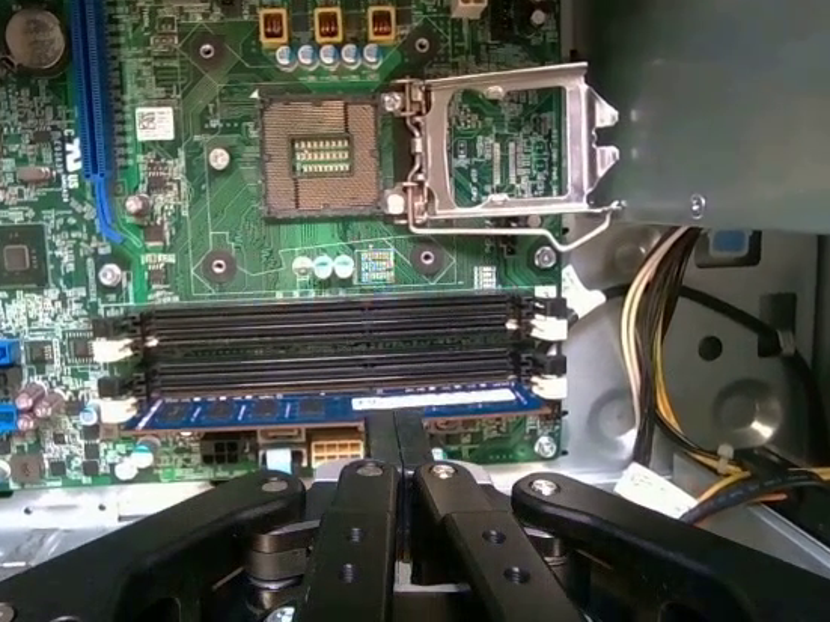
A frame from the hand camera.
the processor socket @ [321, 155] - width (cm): 4.0
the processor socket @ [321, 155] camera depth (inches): 8.3
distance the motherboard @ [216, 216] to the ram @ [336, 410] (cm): 8.0
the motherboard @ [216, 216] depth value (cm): 21.3
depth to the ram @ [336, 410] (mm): 196
